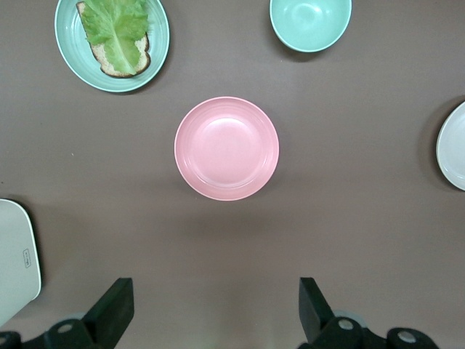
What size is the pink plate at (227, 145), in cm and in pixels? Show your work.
True size ≈ 19.8 cm
Edge pixels: (174, 148), (278, 148)
Apparent size = 278 - 174 = 104 px
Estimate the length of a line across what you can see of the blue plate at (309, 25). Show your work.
True size ≈ 12.4 cm
Edge pixels: (272, 26), (346, 26)
Apparent size = 346 - 272 = 74 px
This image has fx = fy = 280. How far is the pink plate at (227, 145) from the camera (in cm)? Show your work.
Distance from the camera = focal length · true size / apparent size = 280 · 19.8 / 104 = 53.3 cm
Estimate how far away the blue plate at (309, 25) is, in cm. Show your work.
Distance from the camera = focal length · true size / apparent size = 280 · 12.4 / 74 = 46.9 cm
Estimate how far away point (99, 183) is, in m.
0.572
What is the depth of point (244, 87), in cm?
53.7
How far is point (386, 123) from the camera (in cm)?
54.9
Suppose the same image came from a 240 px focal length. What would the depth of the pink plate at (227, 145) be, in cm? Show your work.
Distance from the camera = focal length · true size / apparent size = 240 · 19.8 / 104 = 45.7 cm
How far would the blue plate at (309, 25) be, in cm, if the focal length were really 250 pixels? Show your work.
Distance from the camera = focal length · true size / apparent size = 250 · 12.4 / 74 = 41.9 cm
